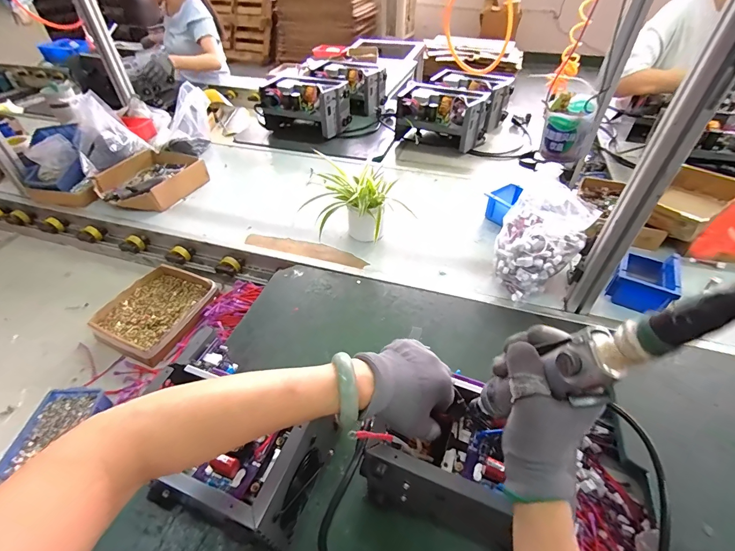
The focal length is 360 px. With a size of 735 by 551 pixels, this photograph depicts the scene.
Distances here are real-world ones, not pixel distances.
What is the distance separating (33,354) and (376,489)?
81.0cm

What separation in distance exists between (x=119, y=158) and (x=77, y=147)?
0.399 feet

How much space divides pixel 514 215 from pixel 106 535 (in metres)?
0.829

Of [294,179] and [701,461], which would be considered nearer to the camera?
[701,461]

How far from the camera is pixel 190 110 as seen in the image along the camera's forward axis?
1.230 metres

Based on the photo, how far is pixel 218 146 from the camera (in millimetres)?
1309

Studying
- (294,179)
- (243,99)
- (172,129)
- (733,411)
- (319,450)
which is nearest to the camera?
(319,450)

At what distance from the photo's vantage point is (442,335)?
699 mm

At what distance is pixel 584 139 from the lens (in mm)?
473

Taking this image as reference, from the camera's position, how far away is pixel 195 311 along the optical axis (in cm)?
79.4

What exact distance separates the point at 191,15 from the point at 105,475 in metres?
2.090

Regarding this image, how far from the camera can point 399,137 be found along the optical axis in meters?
1.325

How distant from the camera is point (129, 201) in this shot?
3.220 ft

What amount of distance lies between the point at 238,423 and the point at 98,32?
1.495m

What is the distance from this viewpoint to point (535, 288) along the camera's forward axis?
0.729 meters

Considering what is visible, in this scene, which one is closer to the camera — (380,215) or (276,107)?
(380,215)

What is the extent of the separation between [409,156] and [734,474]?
43.60 inches

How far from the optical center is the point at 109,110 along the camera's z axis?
1.129 meters

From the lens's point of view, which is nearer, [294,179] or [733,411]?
[733,411]

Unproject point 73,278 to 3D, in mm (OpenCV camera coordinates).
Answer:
(-764, 9, 928)

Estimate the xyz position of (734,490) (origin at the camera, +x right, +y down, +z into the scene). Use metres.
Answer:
(0.494, 0.289, 0.479)

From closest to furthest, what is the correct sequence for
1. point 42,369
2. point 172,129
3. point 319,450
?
point 319,450 < point 42,369 < point 172,129

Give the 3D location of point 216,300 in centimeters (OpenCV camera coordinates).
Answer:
(-34.5, 5.8, 82.0)
